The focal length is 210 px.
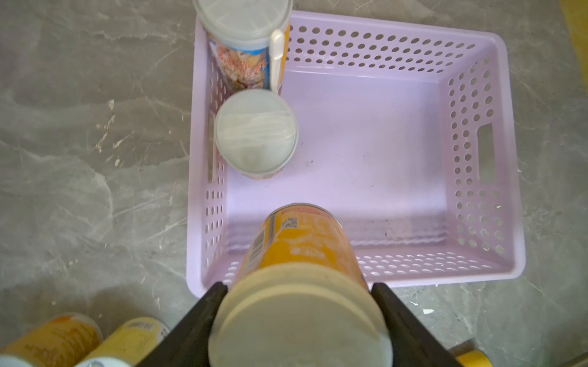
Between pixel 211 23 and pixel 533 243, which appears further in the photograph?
pixel 533 243

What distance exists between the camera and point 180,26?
10.67 inches

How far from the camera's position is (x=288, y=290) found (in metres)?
0.065

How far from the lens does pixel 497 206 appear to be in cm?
23.1

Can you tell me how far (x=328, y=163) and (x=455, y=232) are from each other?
0.195 meters

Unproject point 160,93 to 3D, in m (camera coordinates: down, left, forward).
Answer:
(-0.101, 0.171, 0.261)

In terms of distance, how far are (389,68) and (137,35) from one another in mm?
333

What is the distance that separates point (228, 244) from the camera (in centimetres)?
25.6

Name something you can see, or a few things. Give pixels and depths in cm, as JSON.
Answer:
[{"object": "orange-labelled can", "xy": [302, 242], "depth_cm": 8.6}, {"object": "lilac basket", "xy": [476, 272], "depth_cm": 21.7}]

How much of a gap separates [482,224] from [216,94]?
33.3 cm

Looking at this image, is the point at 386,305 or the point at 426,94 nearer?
the point at 386,305

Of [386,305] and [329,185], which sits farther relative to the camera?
[329,185]

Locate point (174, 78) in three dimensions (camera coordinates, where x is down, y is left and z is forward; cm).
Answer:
(-12.1, 15.6, 26.4)

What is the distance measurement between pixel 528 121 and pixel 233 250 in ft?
1.626

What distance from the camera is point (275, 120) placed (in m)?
0.187

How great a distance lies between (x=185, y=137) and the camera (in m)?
0.260

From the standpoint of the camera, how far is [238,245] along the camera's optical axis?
258mm

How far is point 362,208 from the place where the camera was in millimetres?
282
